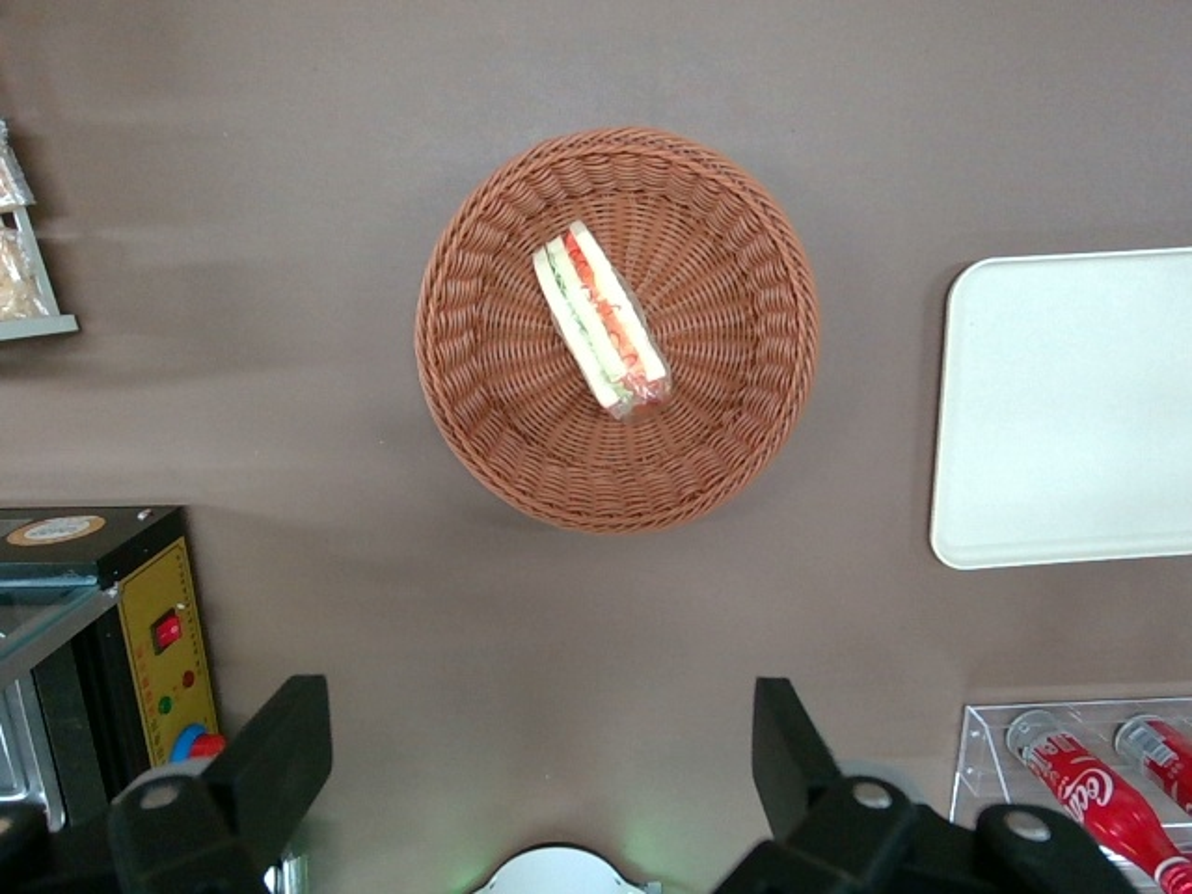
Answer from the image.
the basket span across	29.0 cm
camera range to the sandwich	47.8 cm
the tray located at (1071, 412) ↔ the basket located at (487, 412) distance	48.9 cm
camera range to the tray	60.7 cm
